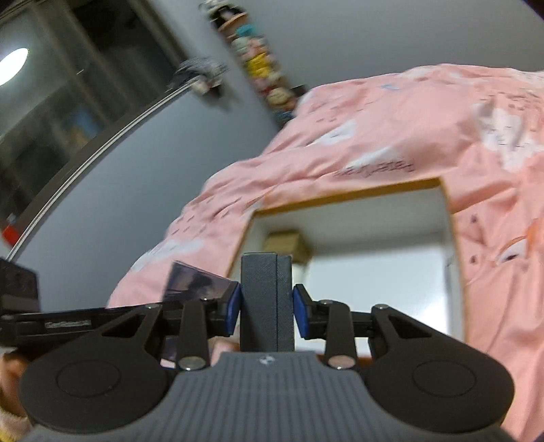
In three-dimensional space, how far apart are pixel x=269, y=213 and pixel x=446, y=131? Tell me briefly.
My estimate is 0.369 m.
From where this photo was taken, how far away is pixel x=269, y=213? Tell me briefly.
0.413 m or so.
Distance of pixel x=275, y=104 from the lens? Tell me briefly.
Approximately 1.986 m.
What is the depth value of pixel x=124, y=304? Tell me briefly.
The depth is 0.405 m.
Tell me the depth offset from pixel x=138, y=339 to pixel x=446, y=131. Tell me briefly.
About 0.300 m further away.
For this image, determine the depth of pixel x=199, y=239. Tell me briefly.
0.560 m from the camera.
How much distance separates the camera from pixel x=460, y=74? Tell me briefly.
That's 0.540 m.
